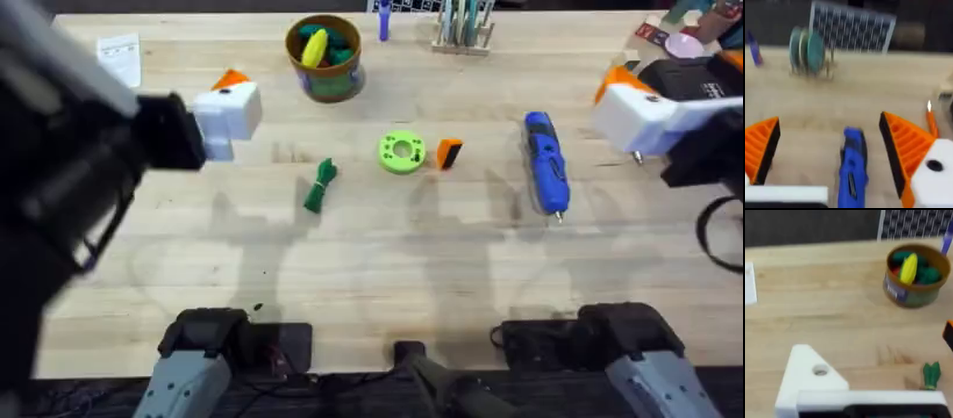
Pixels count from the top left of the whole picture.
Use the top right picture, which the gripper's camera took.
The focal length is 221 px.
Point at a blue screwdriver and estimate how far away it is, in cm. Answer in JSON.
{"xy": [853, 163], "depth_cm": 42.6}
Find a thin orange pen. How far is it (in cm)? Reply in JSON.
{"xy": [930, 118], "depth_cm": 52.8}
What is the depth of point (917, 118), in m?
0.540
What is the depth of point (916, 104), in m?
0.569
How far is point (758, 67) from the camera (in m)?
0.670
